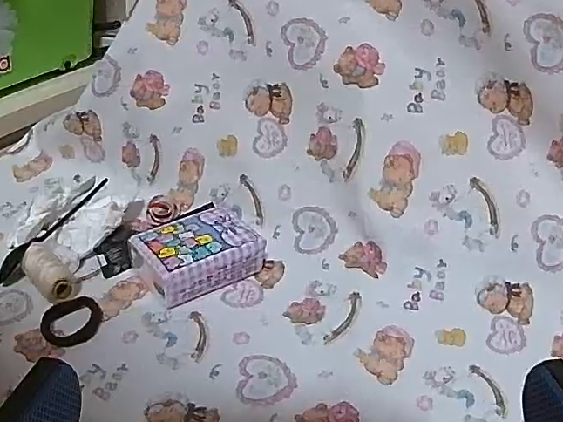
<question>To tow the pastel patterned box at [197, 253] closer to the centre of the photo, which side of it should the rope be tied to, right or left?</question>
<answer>right</answer>
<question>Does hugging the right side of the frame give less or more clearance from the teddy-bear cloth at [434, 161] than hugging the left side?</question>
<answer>less</answer>
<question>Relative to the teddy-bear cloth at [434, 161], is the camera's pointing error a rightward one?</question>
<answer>no</answer>
